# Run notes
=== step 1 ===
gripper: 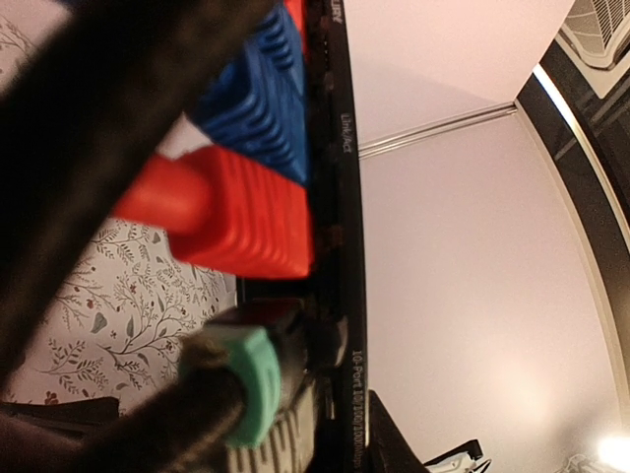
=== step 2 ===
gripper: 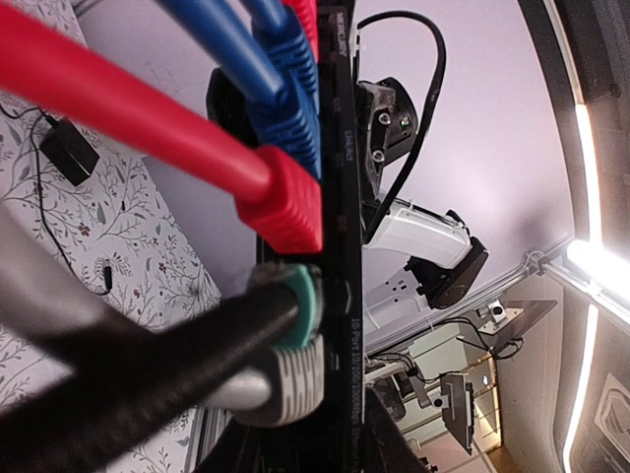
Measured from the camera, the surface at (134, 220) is 0.449 metres away.
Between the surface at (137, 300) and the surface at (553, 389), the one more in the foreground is the surface at (137, 300).
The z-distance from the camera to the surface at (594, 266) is 0.554 metres.
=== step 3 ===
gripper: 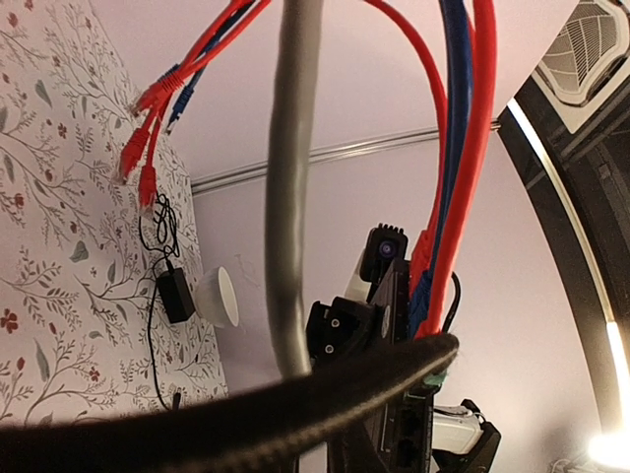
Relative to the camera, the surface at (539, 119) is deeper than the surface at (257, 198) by 1.154 metres.
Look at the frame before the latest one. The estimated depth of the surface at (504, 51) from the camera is 0.624 metres.
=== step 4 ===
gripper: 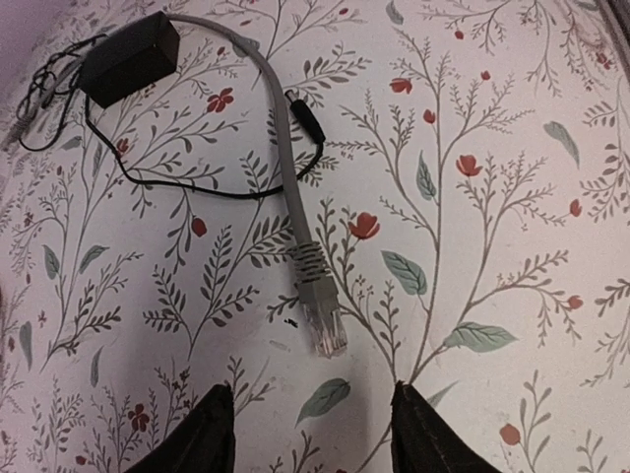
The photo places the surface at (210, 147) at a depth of 0.174 metres.
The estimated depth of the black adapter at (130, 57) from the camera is 0.182 metres.
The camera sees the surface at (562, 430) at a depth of 0.095 metres.
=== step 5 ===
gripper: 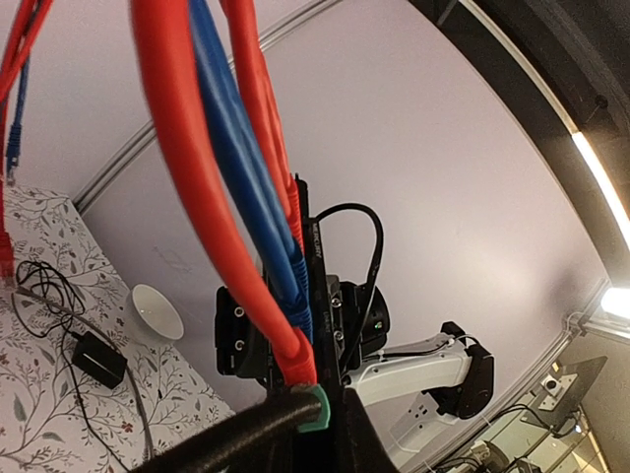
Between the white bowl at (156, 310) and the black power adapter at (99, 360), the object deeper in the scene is the white bowl.
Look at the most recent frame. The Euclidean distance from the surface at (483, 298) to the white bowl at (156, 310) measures 0.688 metres.
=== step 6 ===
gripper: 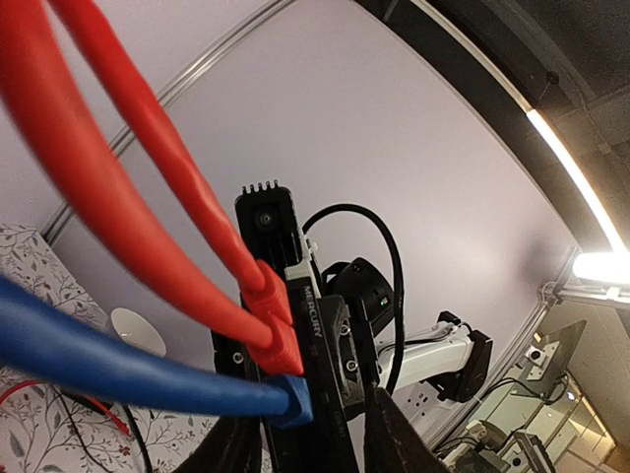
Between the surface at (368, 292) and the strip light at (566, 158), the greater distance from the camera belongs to the strip light at (566, 158).
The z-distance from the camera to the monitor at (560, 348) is 0.641 metres.
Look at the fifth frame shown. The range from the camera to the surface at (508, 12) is 1.772 metres.
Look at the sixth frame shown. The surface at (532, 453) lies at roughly 0.519 metres from the camera.
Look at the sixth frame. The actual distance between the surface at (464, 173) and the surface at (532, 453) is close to 0.687 metres.
